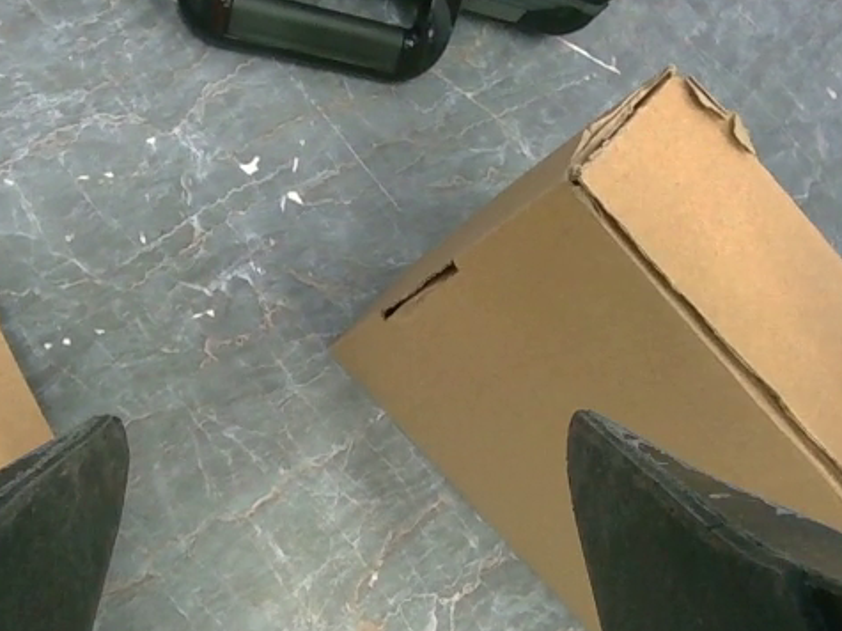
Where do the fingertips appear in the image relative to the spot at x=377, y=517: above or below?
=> above
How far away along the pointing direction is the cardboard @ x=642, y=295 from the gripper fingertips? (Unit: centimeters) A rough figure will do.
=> 5 centimeters
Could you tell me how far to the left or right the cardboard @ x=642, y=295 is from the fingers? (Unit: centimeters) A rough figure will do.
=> 8 centimeters to the right
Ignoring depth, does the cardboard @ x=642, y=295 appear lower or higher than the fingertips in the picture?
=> higher
